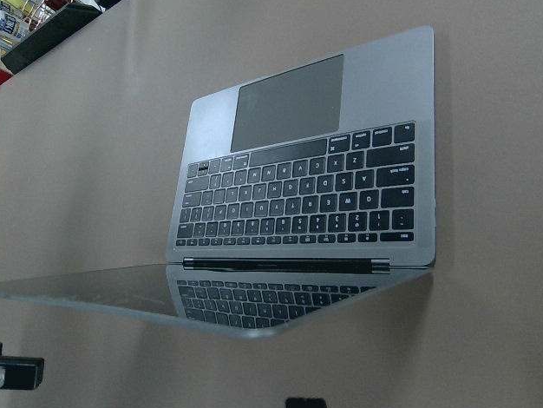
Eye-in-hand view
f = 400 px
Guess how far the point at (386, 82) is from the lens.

36.0 centimeters

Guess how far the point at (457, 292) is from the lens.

28.7 centimeters

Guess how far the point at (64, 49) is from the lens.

87.5 centimeters

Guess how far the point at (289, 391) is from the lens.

34.4 centimeters

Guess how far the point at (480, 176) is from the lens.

29.9 centimeters

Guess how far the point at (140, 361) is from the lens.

46.4 centimeters

